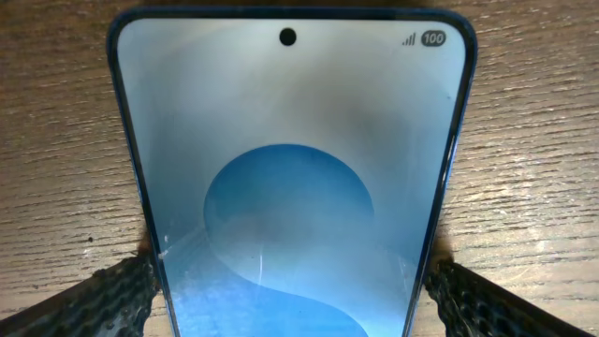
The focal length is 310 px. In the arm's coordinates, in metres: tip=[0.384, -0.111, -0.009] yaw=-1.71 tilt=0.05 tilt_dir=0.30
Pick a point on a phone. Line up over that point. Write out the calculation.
Phone: pixel (292, 106)
Going straight down, the gripper lands at: (297, 276)
Error right in the image ≈ -0.002 m
Error up in the image ≈ 0.054 m
Image right, in the arm's axes = (cos(yaw), sin(yaw)) = (cos(-1.71), sin(-1.71)) = (-0.139, -0.990)
Image up, in the arm's axes = (-sin(yaw), cos(yaw)) = (0.990, -0.139)
Move = error right × image right + error up × image up = -0.002 × (-0.139, -0.990) + 0.054 × (0.990, -0.139) = (0.054, -0.006) m
Target = tip + move = (0.384, -0.111) + (0.054, -0.006) = (0.438, -0.117) m
Length of the move = √(0.054² + (-0.006)²) = 0.054 m
Lined up to begin with (within 0.02 m)? 0.054 ≥ 0.02, so no
